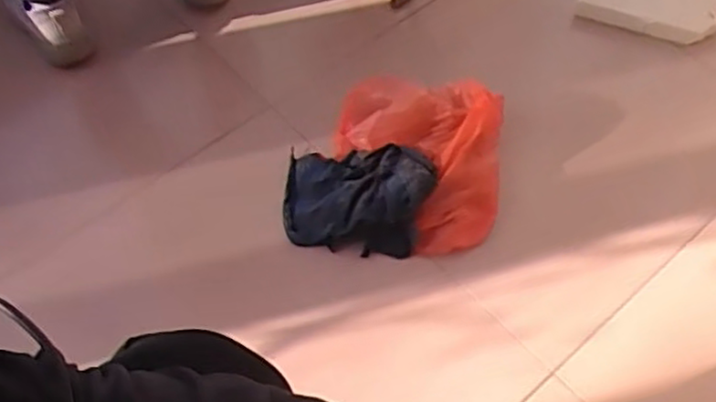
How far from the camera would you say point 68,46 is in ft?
3.955

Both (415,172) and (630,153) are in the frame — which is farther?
(630,153)

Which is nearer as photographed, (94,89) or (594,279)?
(594,279)

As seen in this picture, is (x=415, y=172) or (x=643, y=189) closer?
(x=415, y=172)

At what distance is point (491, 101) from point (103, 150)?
2.303 ft

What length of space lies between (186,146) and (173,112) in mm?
70

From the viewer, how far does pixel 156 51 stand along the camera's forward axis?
119.9 cm

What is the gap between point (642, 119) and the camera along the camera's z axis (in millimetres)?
1221

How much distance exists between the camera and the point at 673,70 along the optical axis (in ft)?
4.198

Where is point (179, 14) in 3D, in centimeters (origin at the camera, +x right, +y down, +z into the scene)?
(-31.0, -32.5, 127.5)

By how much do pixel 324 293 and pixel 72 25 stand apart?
1.984 ft

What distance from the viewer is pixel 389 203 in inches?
40.39

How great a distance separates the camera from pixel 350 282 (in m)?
1.044

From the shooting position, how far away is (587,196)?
1.150 metres

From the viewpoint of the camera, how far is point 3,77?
1.283 m

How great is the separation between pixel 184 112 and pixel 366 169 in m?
0.366

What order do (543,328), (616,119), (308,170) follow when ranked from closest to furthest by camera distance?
(543,328), (308,170), (616,119)

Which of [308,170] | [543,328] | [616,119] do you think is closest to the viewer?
[543,328]

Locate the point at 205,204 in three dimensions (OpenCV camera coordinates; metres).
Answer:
(-0.232, 0.005, 1.119)

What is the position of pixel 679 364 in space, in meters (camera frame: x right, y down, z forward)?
(0.430, 0.219, 0.981)

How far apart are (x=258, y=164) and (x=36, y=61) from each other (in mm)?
452

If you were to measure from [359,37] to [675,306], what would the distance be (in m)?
0.686

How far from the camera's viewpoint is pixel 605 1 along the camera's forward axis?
1.341 m
